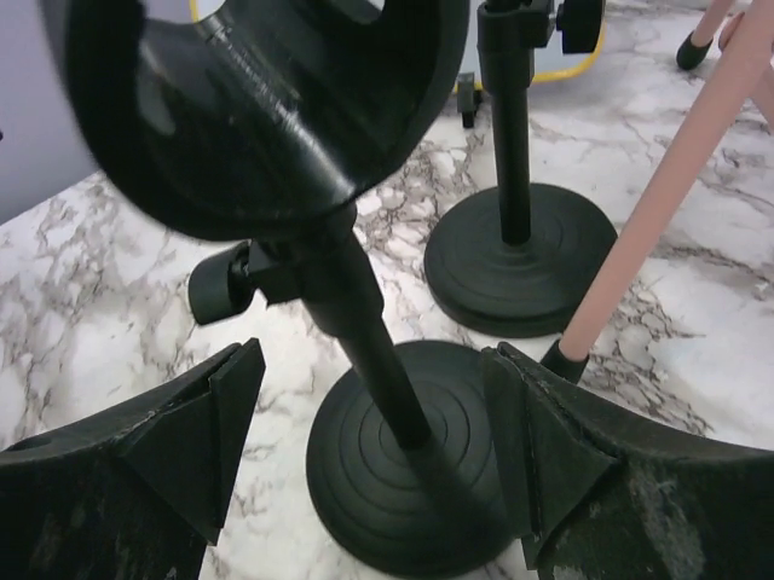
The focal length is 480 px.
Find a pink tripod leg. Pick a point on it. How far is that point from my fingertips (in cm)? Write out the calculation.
Where the fingertips would meet: pixel (372, 355), depth ≈ 14.9 cm
Pink tripod leg: pixel (745, 59), depth ≈ 14.0 cm
Ahead = object depth - fingertip depth = 14.0 - 14.9 = -0.9 cm
Right of the fingertips ≈ 11.2 cm
Down from the fingertips ≈ -8.9 cm
Total distance = √(ahead² + right² + down²) = √((-0.9)² + 11.2² + (-8.9)²) = 14.3 cm
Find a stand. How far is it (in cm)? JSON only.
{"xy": [514, 256], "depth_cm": 26.5}
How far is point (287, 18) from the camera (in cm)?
6.6
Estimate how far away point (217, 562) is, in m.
0.221
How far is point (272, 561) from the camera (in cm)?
21.5
